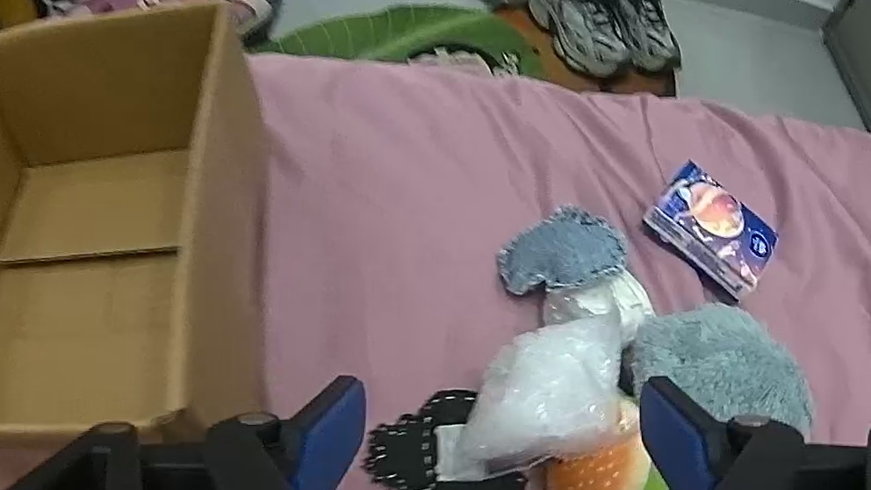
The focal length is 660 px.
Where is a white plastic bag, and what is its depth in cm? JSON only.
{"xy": [550, 393], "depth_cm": 22.5}
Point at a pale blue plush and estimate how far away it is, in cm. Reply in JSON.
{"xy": [711, 350], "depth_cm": 23.7}
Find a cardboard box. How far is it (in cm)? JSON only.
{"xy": [62, 275], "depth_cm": 25.9}
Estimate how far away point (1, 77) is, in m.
0.244
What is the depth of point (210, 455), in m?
0.086
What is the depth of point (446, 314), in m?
0.299
